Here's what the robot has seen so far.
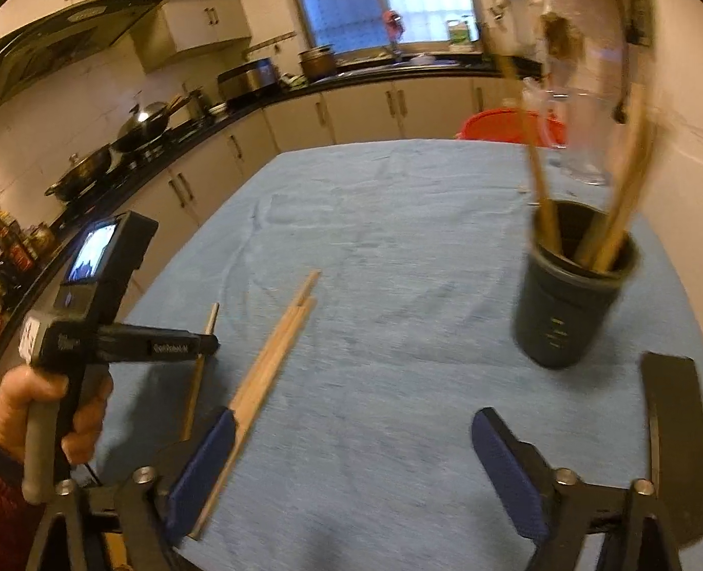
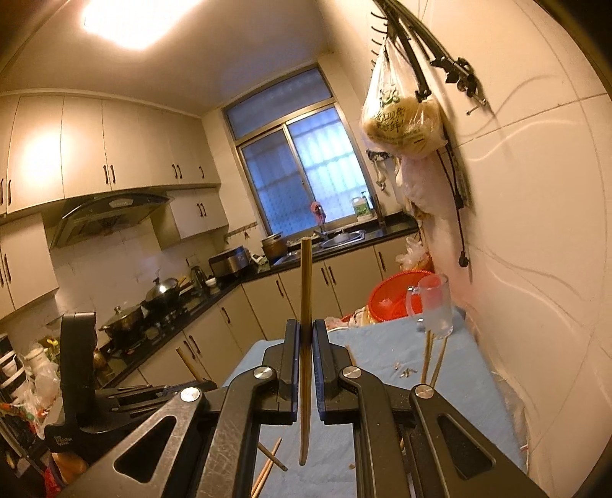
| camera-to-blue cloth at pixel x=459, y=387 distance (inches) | 13.1 |
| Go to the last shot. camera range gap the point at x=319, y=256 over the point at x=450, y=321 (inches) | 45.8 |
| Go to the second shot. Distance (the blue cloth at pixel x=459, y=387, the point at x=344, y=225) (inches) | 76.9 |
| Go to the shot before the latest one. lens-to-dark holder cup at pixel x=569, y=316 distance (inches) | 6.3 |
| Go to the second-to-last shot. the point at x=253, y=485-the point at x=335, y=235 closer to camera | point at x=253, y=485 |
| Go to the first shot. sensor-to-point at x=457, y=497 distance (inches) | 5.8 |
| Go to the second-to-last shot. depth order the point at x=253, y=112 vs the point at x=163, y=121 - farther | point at x=253, y=112 |
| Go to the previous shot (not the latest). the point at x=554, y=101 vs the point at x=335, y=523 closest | point at x=335, y=523 |
